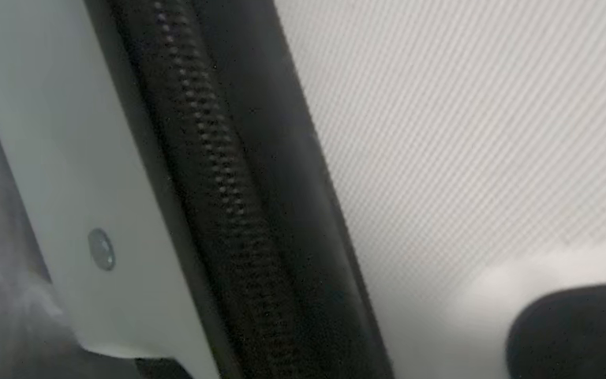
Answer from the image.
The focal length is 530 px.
<question>what's the gap in depth from the surface at <534, 238> to the surface at <366, 260>
Use meters.</question>
<answer>The camera's distance to the surface at <366, 260> is greater than its distance to the surface at <534, 238> by 0.022 m.</answer>
<question>Tell me the distance from the viewpoint to the surface at <222, 147>. Use meters.</question>
<answer>Looking through the camera, the surface at <222, 147> is about 0.097 m away.</answer>
<question>So how far away from us is the surface at <360, 121> in this picture, in meters?</question>
<answer>From where the picture was taken, the surface at <360, 121> is about 0.089 m away.</answer>
<question>Work out how far the surface at <490, 204> is from the camera's viewpoint. Use meters.</question>
<answer>The range from the camera to the surface at <490, 204> is 0.076 m.</answer>
